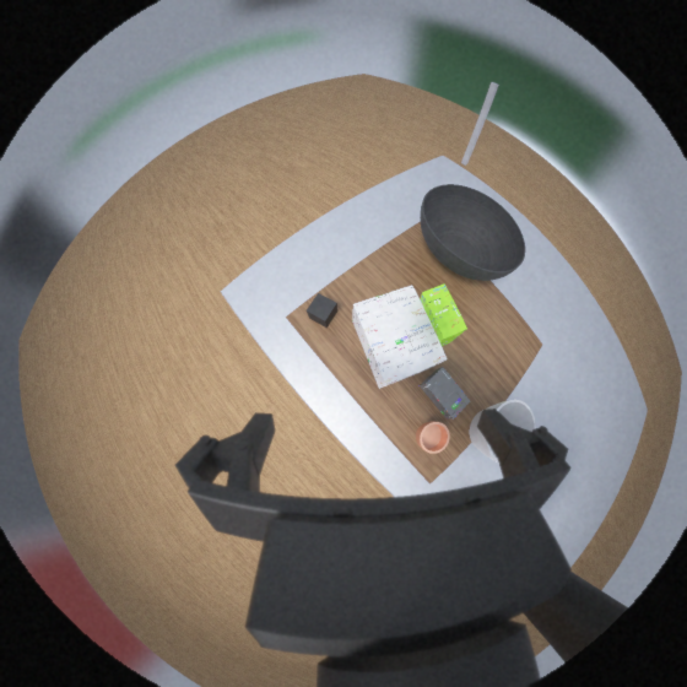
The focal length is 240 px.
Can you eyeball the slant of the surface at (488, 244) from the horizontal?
43 degrees

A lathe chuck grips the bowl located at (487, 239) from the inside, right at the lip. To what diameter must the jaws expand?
19.2 cm

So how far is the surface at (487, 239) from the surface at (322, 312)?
35.7 cm

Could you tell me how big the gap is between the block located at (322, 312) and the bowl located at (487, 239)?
17.2 cm

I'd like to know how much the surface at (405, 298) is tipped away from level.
0 degrees

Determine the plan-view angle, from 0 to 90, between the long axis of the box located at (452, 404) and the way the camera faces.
35 degrees

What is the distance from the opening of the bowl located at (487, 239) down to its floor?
8.8 cm

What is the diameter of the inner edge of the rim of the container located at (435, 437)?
3.9 cm

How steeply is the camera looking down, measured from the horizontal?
75 degrees

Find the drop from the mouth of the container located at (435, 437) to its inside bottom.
2.3 cm

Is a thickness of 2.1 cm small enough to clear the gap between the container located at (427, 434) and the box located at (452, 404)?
nope

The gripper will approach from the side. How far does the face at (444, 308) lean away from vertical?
80 degrees

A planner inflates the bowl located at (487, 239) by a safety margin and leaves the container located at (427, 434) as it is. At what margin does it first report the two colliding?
22.3 cm

